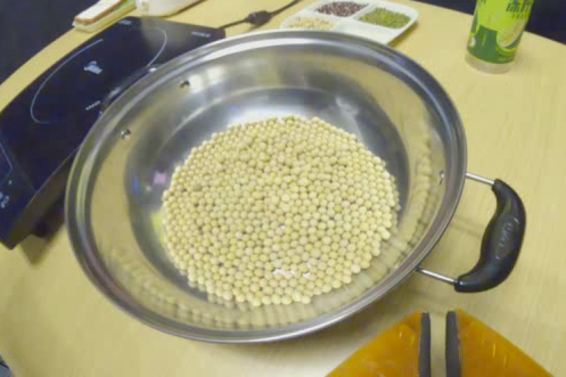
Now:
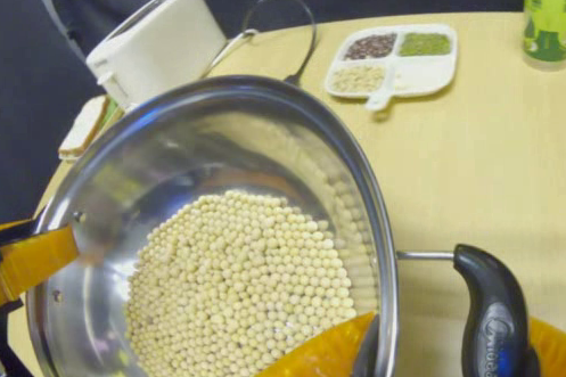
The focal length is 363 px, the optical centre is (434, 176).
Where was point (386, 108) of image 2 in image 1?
hidden
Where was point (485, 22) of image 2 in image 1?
[453, 18]
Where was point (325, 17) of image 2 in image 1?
out of view
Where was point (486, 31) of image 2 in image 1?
[449, 25]
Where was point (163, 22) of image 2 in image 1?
out of view
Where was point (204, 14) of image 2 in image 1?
out of view
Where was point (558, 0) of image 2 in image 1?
out of view
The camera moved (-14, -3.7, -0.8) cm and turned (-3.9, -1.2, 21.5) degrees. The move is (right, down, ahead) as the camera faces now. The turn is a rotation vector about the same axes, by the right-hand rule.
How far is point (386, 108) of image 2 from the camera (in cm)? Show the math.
In image 1: hidden, so can't triangulate
Estimated depth ≈ 40.3 cm
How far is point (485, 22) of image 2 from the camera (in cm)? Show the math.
In image 1: (453, 18)
Lens distortion: too large to triangulate
Estimated depth ≈ 50.6 cm
